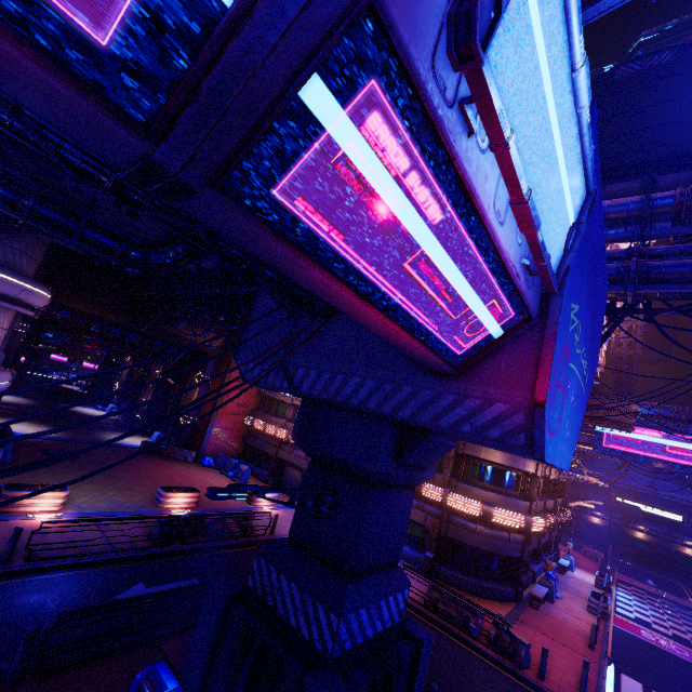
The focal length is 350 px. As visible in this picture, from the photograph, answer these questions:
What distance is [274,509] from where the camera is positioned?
23.1 m

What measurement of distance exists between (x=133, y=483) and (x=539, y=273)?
78.5ft

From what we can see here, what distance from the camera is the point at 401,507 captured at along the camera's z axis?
8.56 metres

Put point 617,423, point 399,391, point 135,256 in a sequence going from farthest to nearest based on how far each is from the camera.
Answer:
point 617,423
point 135,256
point 399,391

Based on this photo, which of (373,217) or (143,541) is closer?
(373,217)

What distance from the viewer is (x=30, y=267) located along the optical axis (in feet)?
57.0

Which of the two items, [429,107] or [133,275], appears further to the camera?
[133,275]

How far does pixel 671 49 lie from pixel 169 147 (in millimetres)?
14118

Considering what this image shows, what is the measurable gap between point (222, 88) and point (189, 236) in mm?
5116

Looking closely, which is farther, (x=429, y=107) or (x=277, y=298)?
(x=277, y=298)

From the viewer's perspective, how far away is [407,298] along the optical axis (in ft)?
13.0

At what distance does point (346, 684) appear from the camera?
613 centimetres

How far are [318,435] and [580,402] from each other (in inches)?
243

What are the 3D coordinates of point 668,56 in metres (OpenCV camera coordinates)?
(8.93, -8.01, 9.58)

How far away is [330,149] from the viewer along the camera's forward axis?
2447 mm

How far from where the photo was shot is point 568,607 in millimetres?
20828

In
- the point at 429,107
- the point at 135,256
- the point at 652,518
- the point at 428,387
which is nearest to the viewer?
the point at 429,107

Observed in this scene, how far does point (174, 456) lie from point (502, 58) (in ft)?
106

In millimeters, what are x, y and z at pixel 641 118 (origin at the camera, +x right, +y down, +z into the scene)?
(9722, -7483, 11375)

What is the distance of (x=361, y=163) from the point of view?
2.60 m

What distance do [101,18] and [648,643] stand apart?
3106 centimetres

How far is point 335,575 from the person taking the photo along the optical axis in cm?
727

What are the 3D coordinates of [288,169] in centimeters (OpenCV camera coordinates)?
(-41, -125, 244)
